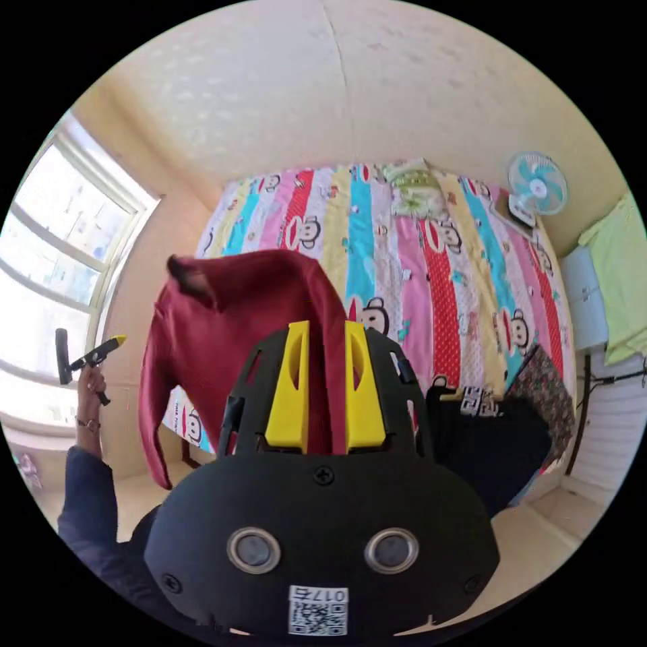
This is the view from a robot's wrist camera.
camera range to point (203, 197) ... 1309 millimetres
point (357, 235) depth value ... 771 millimetres
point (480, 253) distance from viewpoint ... 613 millimetres
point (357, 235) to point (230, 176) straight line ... 1216 millimetres
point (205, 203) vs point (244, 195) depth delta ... 311 millimetres
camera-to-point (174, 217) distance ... 1162 millimetres
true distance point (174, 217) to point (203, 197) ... 347 millimetres
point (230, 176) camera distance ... 1078 millimetres
